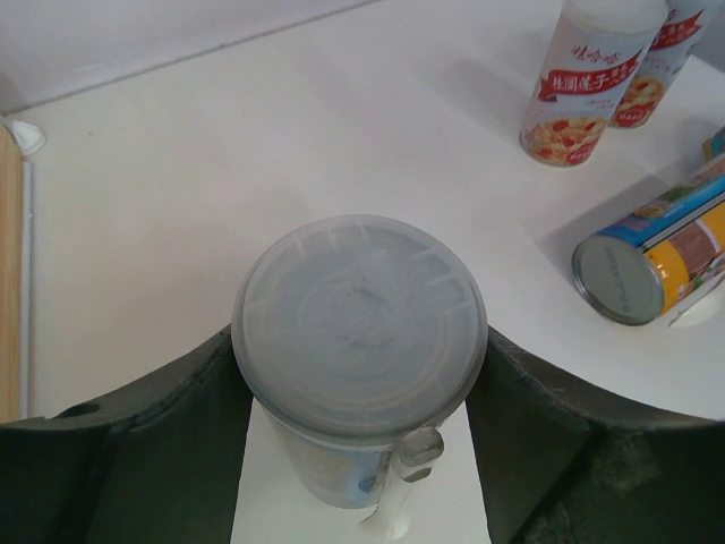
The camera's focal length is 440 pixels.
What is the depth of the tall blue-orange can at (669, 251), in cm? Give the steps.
Physical span: about 6.0 cm
Opposite edges: (642, 206), (694, 291)
Span in pixels = sqrt((694 - 642)^2 + (291 - 206)^2) = 100 px
Distance = focal length * physical span / span in pixels = 440 * 6.0 / 100 = 26.4 cm
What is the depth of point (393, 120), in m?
0.414
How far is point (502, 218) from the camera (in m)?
0.350
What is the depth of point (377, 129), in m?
0.407
